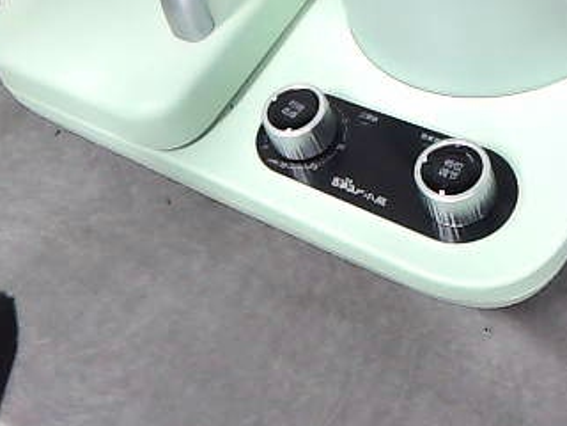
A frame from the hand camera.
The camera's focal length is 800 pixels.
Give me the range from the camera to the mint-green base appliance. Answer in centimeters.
43.7
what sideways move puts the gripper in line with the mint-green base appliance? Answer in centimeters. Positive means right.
-12.6
